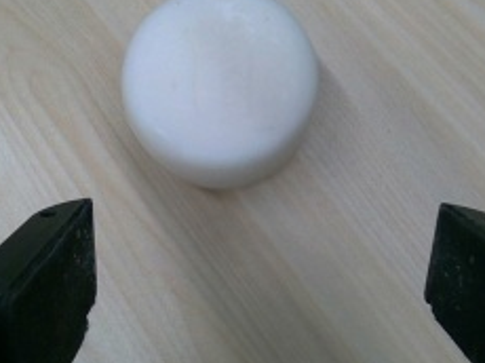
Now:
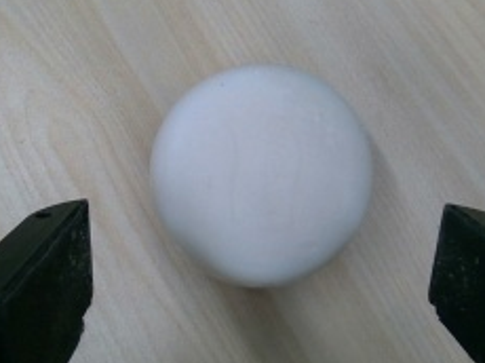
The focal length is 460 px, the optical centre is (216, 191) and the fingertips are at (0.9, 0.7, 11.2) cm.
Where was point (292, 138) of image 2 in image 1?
[242, 40]
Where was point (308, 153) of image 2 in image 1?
[258, 51]
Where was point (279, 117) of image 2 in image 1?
[229, 24]
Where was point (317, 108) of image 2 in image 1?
[261, 14]
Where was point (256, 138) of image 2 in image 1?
[210, 44]
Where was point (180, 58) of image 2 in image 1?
[143, 7]
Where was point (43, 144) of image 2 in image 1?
[25, 94]
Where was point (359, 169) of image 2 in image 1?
[303, 64]
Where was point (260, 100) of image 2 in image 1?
[211, 12]
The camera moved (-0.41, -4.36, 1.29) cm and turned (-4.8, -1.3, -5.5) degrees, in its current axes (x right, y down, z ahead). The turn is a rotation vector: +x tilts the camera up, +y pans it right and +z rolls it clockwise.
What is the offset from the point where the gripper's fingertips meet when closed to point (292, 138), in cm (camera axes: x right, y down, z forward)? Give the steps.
Same point in image 1: (242, 40)
Lens distortion: small
With the camera's turn undone = (242, 40) rotated by (4.8, 1.3, 5.5) degrees = (270, 0)
Parallax in y = 0 - 138 = -138 px
Pixels from centre = 0 - 191 = -191 px
Depth = (focal length * move down - pixels from centre * move ahead) / parallax = (460 * (-4.36) - (-191) * 1.29) / (-138) = (-2005.6 - (-246.39)) / (-138) = -1759.21 / (-138) = 12.7 cm
Right of the camera = (x - centre x) * depth / focal length = (292 - 216) * 12.7 / 460 = 2.1 cm
Down from the camera = (y - centre y) * depth / focal length = (138 - 191) * 12.7 / 460 = -1.5 cm
From the fingertips = (right, down, depth) - fingertips = (2.1, -1.5, 12.7) - (0.9, 0.7, 11.2) = (1.2, -2.2, 1.5) cm
Between the fingers? no
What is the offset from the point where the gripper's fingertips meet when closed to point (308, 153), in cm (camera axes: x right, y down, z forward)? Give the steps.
Same point in image 1: (258, 51)
Lens distortion: small
With the camera's turn undone = (258, 51) rotated by (4.8, 1.3, 5.5) degrees = (285, 13)
Parallax in y = 13 - 153 = -140 px
Pixels from centre = 13 - 191 = -178 px
Depth = (focal length * move down - pixels from centre * move ahead) / parallax = (460 * (-4.36) - (-178) * 1.29) / (-140) = (-2005.6 - (-229.62)) / (-140) = -1775.98 / (-140) = 12.7 cm
Right of the camera = (x - centre x) * depth / focal length = (308 - 216) * 12.7 / 460 = 2.5 cm
Down from the camera = (y - centre y) * depth / focal length = (153 - 191) * 12.7 / 460 = -1.0 cm
From the fingertips = (right, down, depth) - fingertips = (2.5, -1.0, 12.7) - (0.9, 0.7, 11.2) = (1.6, -1.7, 1.5) cm
Between the fingers? no
